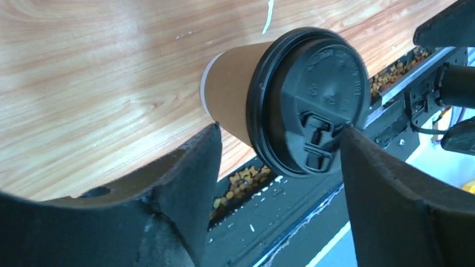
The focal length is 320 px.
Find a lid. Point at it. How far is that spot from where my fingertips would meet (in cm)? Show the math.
Where the fingertips would meet: at (280, 131), depth ≈ 14.9 cm
Lid: at (307, 96), depth ≈ 17.3 cm
Forward = object depth − fingertip depth = 17.3 − 14.9 = 2.4 cm
Right of the fingertips ≈ 1.4 cm
Down from the fingertips ≈ -1.6 cm
Distance = √(forward² + right² + down²) = √(2.4² + 1.4² + (-1.6)²) = 3.2 cm
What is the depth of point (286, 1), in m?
0.283
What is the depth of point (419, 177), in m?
0.088
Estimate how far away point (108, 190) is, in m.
0.074
